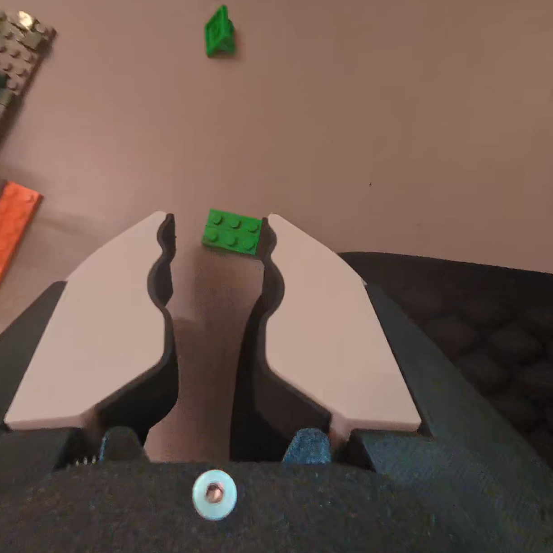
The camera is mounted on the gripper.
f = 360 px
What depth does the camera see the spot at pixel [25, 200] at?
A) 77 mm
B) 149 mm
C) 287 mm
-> B)
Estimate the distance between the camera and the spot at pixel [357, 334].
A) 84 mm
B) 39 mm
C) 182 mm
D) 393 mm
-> A)
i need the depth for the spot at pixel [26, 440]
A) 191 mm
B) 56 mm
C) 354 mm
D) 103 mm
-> B)
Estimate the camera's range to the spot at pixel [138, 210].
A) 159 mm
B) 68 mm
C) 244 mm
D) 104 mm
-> A)
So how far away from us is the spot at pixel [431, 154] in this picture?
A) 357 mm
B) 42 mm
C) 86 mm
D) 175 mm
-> D)
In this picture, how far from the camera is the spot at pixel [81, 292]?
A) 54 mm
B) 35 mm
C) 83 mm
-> C)
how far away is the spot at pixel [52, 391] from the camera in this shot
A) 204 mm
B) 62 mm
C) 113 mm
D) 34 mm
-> B)
